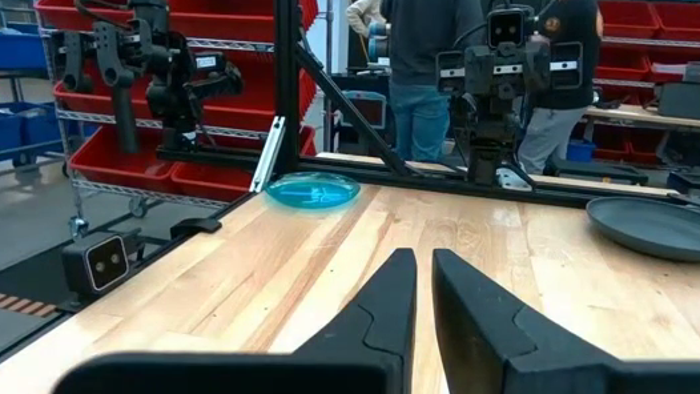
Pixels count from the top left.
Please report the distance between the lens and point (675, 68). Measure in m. Somewhere near 2.963 metres.
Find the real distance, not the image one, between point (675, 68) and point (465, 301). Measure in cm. Somewhere around 386.2 centimetres.
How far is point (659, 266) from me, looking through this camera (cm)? It's roughly 50.5 centimetres from the lens.
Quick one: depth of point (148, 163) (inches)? The camera is 81.4 inches from point (148, 163).
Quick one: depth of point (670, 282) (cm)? I'd estimate 46.8 centimetres.
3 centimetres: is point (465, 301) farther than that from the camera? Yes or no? yes
